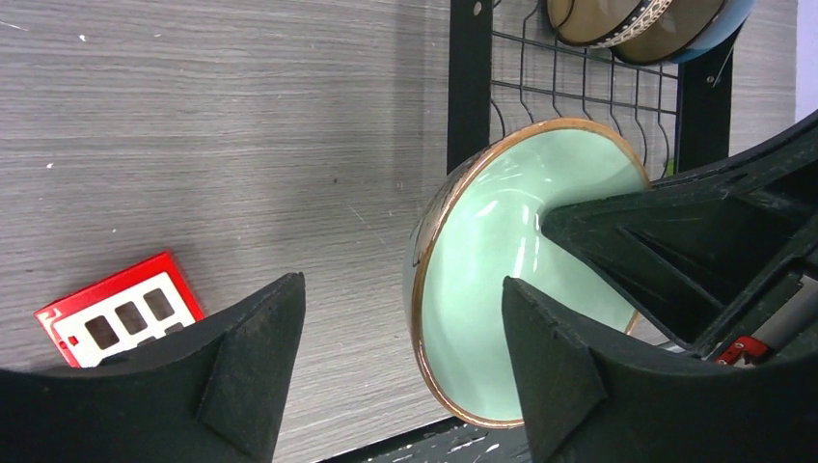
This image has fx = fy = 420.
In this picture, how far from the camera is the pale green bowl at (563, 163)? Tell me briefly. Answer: About 16.6 cm from the camera.
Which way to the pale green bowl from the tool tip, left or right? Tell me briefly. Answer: The pale green bowl? right.
